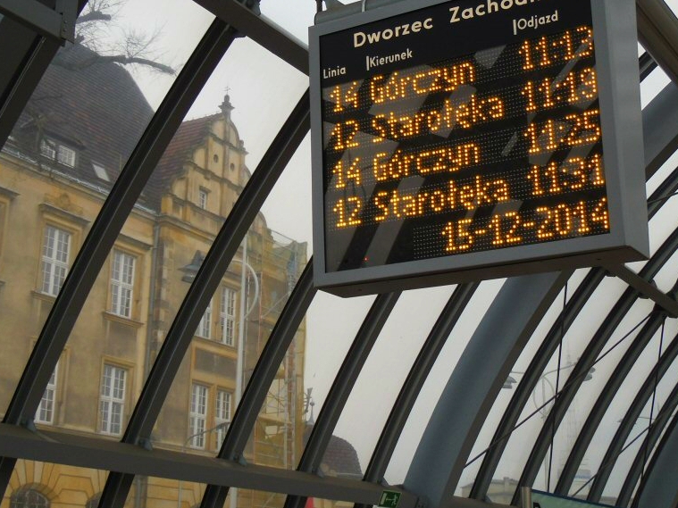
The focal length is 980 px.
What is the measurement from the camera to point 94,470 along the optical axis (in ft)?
26.9

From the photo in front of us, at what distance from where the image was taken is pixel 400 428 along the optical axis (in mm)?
12012

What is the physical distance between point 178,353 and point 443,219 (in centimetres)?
462

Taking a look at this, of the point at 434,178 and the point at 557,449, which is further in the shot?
the point at 557,449

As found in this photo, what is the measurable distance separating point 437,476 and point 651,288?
16.4ft

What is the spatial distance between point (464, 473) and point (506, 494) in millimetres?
1095

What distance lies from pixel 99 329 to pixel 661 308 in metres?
10.8

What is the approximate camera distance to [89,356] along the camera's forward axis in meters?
7.99

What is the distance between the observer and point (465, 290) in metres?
12.0

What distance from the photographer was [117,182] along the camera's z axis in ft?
25.1

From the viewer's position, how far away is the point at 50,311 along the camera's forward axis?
24.8 feet

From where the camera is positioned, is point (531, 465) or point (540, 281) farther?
point (531, 465)

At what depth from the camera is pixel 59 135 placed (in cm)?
731

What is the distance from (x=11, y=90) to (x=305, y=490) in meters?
5.37

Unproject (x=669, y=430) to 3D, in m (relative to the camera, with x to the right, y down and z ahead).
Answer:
(6.25, 3.34, 18.66)

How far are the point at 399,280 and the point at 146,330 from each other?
4335mm

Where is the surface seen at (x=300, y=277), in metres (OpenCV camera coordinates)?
(-0.39, 0.23, 9.86)

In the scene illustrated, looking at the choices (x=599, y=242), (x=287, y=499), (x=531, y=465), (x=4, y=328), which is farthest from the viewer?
(x=531, y=465)

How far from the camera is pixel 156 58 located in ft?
24.4

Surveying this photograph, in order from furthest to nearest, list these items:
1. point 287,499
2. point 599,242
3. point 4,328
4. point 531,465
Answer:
point 531,465 → point 287,499 → point 4,328 → point 599,242

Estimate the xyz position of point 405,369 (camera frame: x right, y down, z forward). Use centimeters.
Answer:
(81, 141, 1204)

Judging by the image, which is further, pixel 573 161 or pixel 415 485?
pixel 415 485

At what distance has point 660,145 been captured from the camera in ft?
37.0
